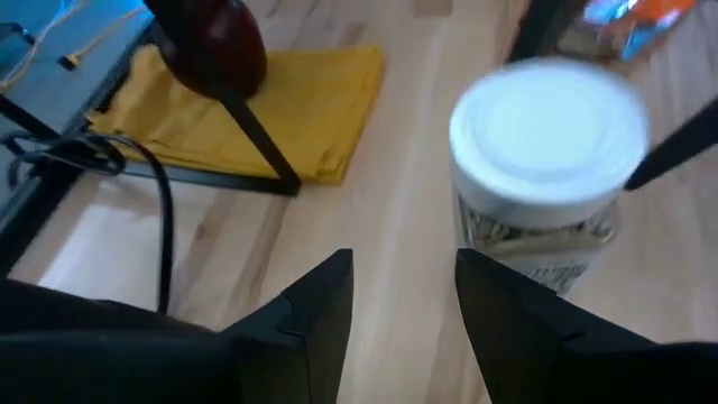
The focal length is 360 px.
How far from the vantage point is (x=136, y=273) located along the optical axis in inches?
9.18

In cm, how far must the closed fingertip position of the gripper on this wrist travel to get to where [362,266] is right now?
9.1

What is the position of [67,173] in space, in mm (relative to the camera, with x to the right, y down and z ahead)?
(-239, -26, 291)

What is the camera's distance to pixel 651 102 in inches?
8.09

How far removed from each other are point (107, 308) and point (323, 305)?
4.30 inches

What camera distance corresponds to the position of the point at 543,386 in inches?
2.37

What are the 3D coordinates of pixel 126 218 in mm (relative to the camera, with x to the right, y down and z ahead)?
(-170, 9, 260)

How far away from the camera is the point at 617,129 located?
0.084m

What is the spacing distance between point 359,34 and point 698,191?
0.248 meters

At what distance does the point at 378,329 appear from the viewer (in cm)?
18.0

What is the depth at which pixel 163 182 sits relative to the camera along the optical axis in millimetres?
208

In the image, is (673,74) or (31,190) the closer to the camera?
(673,74)

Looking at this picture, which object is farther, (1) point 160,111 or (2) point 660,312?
(1) point 160,111

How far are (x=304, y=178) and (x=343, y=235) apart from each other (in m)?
0.047

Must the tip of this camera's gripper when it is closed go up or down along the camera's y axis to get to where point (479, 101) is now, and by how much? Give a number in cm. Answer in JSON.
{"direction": "up", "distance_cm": 4.7}

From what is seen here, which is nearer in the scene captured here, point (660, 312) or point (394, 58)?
point (660, 312)

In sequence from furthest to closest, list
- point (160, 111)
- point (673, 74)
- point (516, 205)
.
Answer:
point (160, 111) > point (673, 74) > point (516, 205)

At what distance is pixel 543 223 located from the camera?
3.54 inches

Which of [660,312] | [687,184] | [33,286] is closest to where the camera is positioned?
[33,286]

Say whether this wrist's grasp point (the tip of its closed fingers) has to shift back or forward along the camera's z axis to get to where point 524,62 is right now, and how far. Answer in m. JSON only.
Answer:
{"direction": "forward", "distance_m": 0.024}

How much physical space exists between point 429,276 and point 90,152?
251mm

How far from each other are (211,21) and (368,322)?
0.209 m

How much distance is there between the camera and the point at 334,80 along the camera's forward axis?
0.266 meters

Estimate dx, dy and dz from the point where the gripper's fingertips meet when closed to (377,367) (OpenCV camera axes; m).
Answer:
(-0.003, 0.058, 0.062)

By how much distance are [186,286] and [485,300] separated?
19.4 centimetres

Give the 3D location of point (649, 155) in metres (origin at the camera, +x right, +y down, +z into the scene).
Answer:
(0.095, -0.017, 0.119)

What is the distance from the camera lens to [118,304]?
6.05 inches
